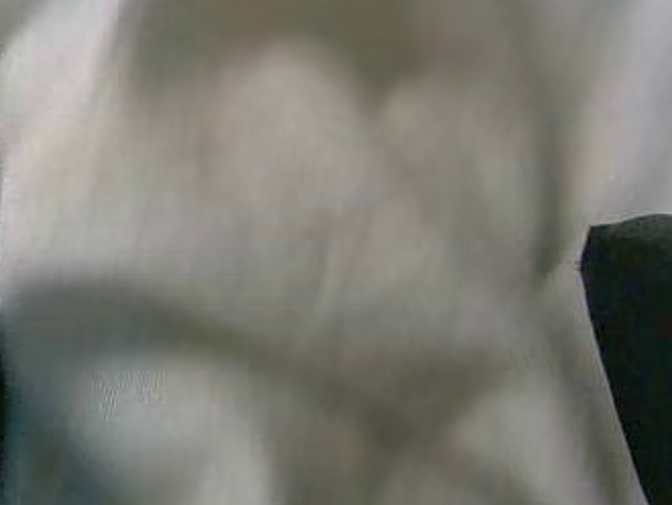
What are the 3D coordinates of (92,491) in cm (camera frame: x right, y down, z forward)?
(-2.2, 2.2, 7.6)

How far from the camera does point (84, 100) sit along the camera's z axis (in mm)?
74

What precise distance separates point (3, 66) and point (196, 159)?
0.023 m

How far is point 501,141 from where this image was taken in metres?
0.106

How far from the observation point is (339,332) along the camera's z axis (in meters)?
0.087

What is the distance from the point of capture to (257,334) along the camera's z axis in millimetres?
79

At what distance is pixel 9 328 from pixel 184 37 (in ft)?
0.105

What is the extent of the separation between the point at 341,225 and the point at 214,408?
0.021 m

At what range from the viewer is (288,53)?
8.2cm

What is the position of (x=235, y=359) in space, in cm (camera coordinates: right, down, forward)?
(-1.0, 1.0, 7.9)

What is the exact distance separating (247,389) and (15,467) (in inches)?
0.90

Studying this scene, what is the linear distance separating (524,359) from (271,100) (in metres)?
0.039

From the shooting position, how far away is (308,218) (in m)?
0.080

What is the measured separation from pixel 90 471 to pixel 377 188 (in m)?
0.039

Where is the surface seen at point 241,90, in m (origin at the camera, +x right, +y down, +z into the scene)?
(-0.009, -0.016, 0.079)

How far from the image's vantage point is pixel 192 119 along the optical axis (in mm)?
77

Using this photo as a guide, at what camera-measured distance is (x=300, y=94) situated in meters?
0.082

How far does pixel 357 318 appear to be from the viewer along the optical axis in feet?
0.290
